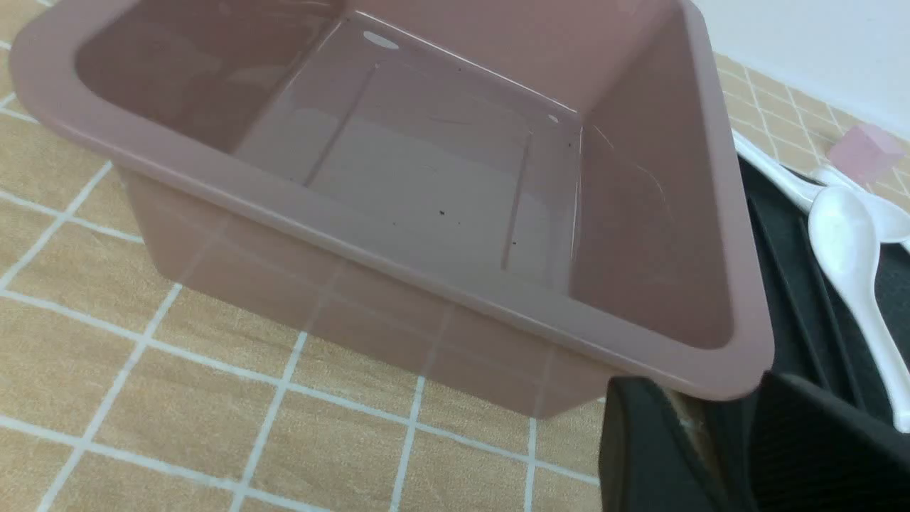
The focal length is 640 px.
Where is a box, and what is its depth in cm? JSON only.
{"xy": [427, 285], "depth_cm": 15.9}
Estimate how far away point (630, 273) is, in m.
0.268
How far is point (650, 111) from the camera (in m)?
0.331
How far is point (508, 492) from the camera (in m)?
0.227
